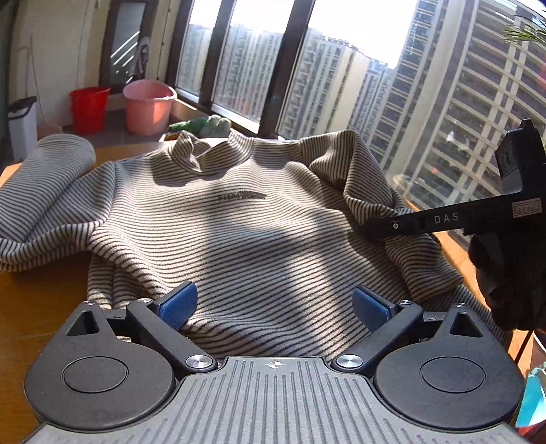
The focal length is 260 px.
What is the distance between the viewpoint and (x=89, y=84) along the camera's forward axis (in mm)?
1455

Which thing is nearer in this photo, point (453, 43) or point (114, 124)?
point (453, 43)

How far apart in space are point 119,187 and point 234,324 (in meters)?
0.174

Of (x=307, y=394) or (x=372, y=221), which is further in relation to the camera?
(x=372, y=221)

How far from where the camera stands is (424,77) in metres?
0.761

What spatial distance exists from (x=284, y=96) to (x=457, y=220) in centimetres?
123.5

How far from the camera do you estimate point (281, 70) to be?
3.749 ft

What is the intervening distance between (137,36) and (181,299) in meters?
2.423

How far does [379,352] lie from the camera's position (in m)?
0.065

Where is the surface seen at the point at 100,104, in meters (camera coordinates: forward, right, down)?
(1.395, -1.266, -0.891)

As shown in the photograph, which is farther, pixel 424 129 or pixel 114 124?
pixel 114 124

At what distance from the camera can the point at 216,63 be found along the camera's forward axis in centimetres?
151.8

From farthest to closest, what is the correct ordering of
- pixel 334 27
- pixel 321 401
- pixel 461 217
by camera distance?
pixel 334 27
pixel 461 217
pixel 321 401

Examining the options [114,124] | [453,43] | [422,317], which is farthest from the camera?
[114,124]

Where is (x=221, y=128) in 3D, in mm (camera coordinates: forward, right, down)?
(1421, -308, -583)

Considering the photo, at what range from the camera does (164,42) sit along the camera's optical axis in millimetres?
1666

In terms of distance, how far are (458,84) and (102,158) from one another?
3.655 ft

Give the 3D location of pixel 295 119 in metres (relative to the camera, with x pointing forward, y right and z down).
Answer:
(1.269, 0.114, -0.566)

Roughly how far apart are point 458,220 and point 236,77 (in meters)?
1.642

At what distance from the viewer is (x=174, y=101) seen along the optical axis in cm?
181.8

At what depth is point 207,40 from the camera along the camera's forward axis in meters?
1.528

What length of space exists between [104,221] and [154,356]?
157 mm

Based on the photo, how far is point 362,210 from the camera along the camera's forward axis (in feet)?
0.884
